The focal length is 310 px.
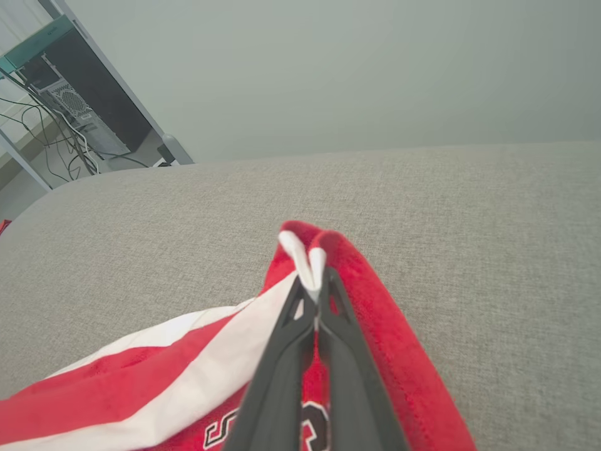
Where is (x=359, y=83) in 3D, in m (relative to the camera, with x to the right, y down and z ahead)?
(0.093, -0.221, 0.496)

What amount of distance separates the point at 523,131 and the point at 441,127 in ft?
0.396

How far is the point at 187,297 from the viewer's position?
0.677 ft

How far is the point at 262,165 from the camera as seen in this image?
0.999ft

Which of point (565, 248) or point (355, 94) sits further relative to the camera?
point (355, 94)

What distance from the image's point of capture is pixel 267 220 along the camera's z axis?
0.238 metres

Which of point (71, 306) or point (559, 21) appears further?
point (559, 21)

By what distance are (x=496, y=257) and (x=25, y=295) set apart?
1.253 ft

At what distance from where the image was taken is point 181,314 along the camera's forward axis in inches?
7.77

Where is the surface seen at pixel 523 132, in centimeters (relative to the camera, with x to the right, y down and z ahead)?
(34.8, -14.5, 47.1)

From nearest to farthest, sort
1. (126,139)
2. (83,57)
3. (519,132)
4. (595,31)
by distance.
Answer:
(595,31) < (519,132) < (83,57) < (126,139)

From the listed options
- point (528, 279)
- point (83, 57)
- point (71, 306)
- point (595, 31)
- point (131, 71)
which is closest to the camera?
point (528, 279)

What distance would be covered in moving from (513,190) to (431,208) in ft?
0.161

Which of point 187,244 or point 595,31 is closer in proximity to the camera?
point 187,244

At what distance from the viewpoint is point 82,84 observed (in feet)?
3.859

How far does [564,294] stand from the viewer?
12.9 cm

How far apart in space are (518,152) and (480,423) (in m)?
0.179

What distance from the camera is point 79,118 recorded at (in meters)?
1.183

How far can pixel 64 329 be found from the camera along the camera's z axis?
0.229 meters

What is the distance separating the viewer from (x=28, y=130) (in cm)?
192.4

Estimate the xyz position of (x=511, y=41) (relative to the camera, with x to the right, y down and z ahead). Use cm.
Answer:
(26.0, -22.7, 37.9)

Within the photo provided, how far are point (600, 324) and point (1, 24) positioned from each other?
2.332 meters

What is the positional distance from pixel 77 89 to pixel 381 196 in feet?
4.373
